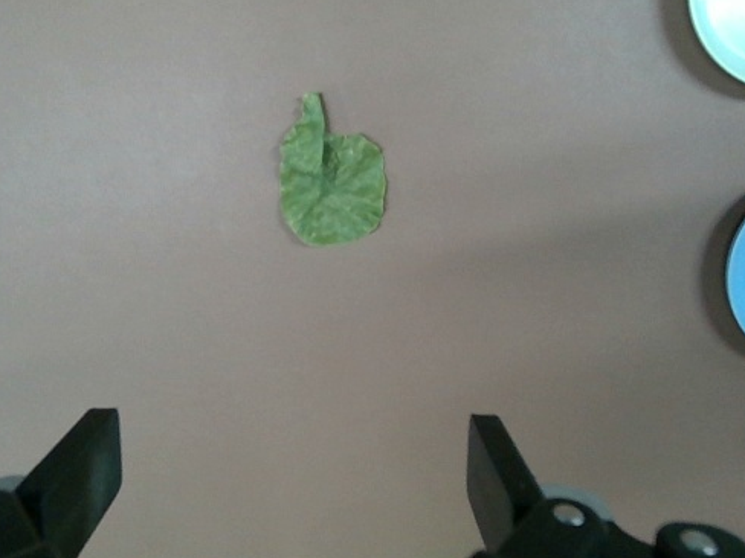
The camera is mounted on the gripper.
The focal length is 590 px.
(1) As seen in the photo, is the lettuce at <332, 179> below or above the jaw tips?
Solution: above
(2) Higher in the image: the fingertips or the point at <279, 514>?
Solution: the fingertips
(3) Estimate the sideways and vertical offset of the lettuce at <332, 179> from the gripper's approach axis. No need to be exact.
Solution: right by 1 cm / up by 7 cm
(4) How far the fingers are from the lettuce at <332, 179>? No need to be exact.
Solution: 42 cm
